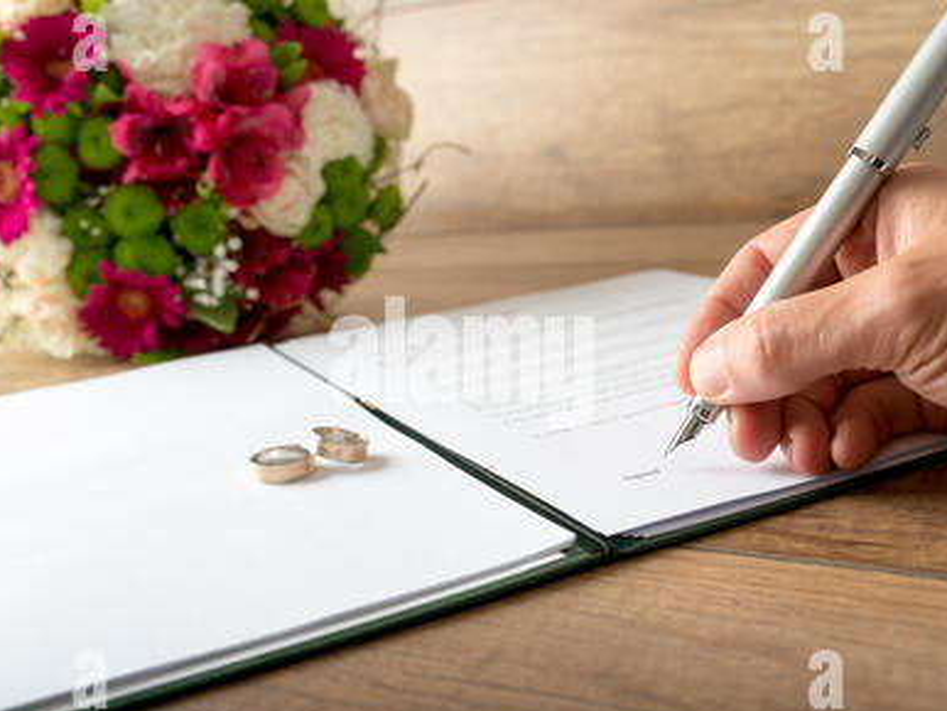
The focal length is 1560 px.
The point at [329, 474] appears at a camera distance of 49.4 cm.
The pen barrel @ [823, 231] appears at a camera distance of 48.1 cm.
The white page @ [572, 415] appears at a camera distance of 53.6 cm.
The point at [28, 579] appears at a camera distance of 43.4 cm.
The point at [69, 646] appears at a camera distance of 40.1 cm.
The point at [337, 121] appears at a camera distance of 67.1 cm.
